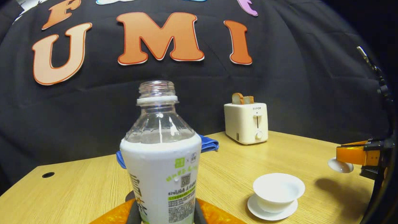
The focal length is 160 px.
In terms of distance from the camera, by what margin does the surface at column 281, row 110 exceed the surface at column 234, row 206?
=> approx. 75.3 centimetres
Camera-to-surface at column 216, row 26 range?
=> approx. 76.2 centimetres
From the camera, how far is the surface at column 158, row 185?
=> approx. 8.4 centimetres
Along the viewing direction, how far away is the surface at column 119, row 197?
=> approx. 24.6 centimetres
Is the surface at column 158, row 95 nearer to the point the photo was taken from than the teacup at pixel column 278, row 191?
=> yes
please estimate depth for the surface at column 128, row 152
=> approx. 8.4 centimetres
